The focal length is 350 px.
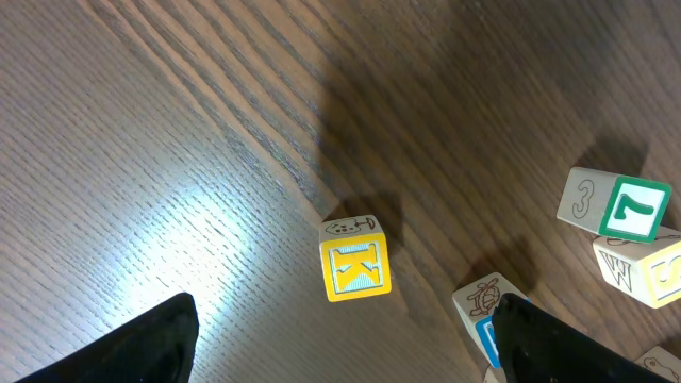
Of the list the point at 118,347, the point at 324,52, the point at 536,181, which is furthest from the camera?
the point at 536,181

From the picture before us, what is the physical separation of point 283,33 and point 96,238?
5.50 inches

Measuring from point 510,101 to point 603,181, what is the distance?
58 millimetres

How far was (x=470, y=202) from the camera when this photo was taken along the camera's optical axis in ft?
0.607

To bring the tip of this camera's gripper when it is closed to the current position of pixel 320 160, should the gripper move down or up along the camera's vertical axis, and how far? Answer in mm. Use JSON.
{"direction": "up", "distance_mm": 50}

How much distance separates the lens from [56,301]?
181mm

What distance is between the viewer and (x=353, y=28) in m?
0.163

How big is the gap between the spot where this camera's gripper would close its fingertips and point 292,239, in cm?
9.1

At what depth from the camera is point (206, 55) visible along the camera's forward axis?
161 millimetres

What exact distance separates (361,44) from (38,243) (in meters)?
0.190

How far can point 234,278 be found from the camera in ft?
0.606

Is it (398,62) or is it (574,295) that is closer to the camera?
(398,62)

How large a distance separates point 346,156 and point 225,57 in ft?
0.243

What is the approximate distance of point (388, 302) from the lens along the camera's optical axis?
194 millimetres

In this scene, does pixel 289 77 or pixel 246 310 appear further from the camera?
pixel 246 310

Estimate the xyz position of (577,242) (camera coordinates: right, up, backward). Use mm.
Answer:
(133, -28, -195)

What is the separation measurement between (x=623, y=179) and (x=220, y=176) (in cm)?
19.1

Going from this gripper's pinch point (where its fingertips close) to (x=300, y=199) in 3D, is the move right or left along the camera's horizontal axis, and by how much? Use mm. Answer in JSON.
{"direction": "left", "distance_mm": 21}

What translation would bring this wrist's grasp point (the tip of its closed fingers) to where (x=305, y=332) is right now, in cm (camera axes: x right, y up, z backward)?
(-2.0, -4.5, -9.9)

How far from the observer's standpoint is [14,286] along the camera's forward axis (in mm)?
178

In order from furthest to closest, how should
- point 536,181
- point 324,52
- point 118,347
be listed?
point 536,181
point 324,52
point 118,347

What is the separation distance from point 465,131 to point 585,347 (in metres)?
0.129

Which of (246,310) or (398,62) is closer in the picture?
(398,62)

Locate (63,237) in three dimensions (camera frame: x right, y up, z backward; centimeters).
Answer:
(-14.3, -2.3, -17.4)

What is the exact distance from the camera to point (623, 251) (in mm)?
177

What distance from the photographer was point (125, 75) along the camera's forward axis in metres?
0.160

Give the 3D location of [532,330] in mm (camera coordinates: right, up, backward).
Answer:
(43, -31, -77)
